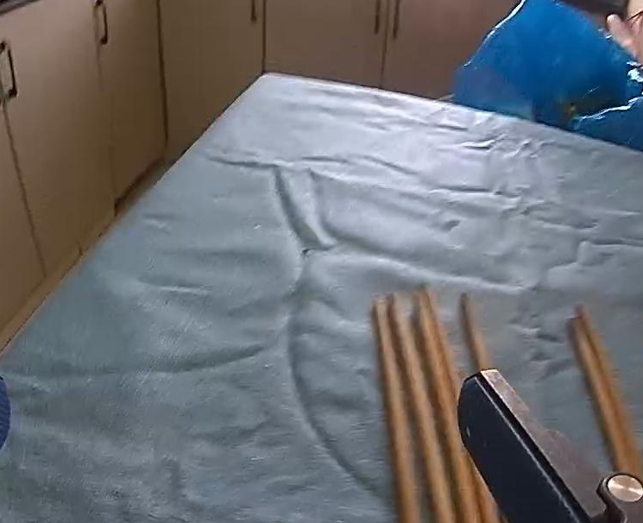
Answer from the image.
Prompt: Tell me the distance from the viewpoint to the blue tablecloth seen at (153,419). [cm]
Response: Approximately 25.3 centimetres.

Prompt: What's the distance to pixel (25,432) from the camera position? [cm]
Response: Approximately 23.0 centimetres.

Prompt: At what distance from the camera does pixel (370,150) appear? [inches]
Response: Approximately 19.9 inches.

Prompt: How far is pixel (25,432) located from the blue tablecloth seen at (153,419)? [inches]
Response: Approximately 2.7 inches.

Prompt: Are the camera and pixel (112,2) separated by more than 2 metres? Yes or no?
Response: No.

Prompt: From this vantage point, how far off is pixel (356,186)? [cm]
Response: Approximately 45.2 centimetres.

